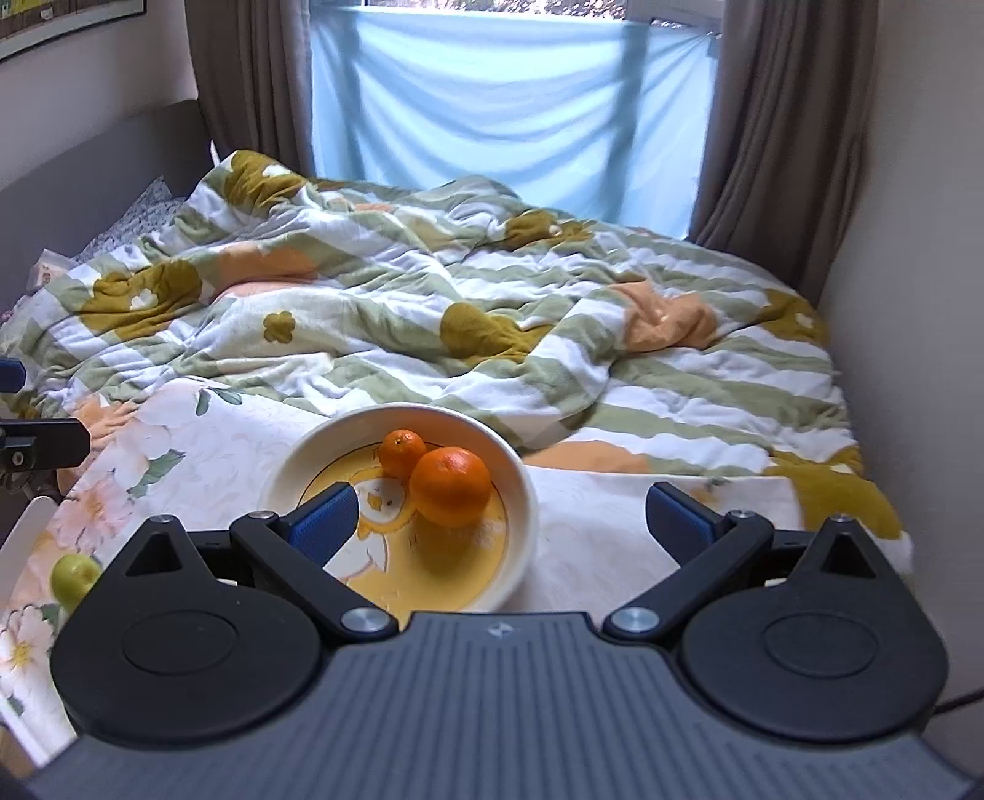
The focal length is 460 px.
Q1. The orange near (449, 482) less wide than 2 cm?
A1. no

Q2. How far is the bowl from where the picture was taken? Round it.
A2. 35 cm

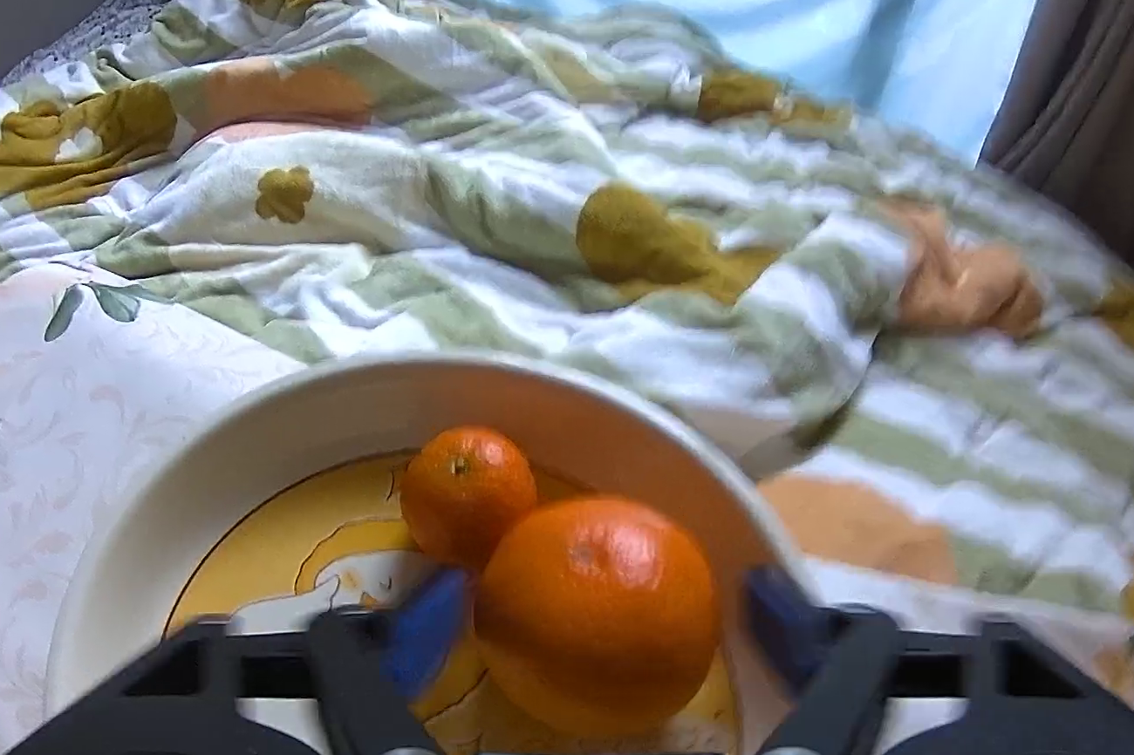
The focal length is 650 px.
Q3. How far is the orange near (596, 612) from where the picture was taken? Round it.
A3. 12 cm

